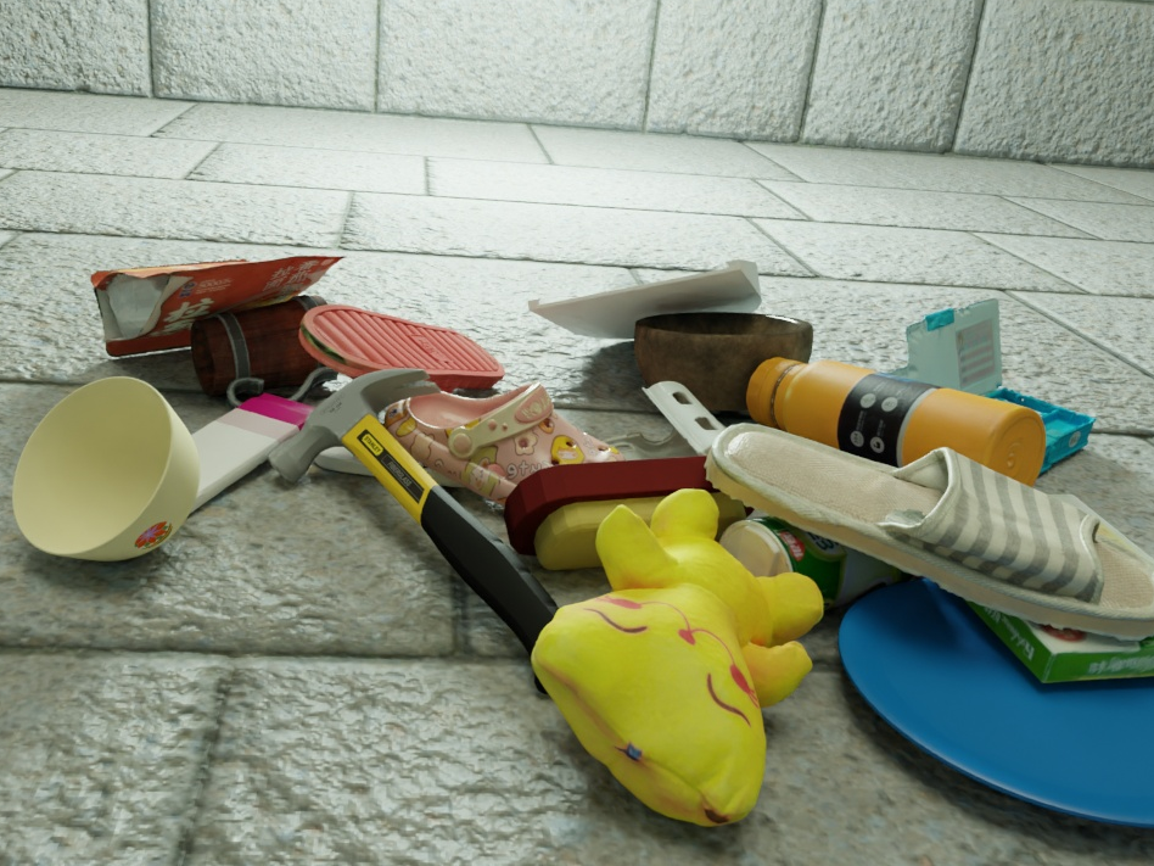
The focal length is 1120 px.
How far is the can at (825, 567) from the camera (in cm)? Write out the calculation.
Edges: (721, 537), (908, 576)
Physical span ≈ 12.2 cm
Apparent span = √((908 - 721)² + (576 - 537)²) = 191 px
Distance from the camera = focal length · physical span / apparent span = 1120 · 12.2 / 191 = 71.5 cm
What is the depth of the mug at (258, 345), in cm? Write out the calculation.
Edges: (191, 332), (327, 302)
Physical span ≈ 12.1 cm
Apparent span = √((327 - 191)² + (332 - 302)²) = 139 px
Distance from the camera = focal length · physical span / apparent span = 1120 · 12.1 / 139 = 97.5 cm
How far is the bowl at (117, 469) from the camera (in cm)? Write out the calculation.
Edges: (15, 469), (200, 469)
Physical span ≈ 11.8 cm
Apparent span = 200 - 15 = 185 px
Distance from the camera = focal length · physical span / apparent span = 1120 · 11.8 / 185 = 71.4 cm
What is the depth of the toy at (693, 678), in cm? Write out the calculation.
Edges: (717, 507), (583, 747)
Physical span ≈ 14.4 cm
Apparent span = √((717 - 583)² + (747 - 507)²) = 275 px
Distance from the camera = focal length · physical span / apparent span = 1120 · 14.4 / 275 = 58.6 cm
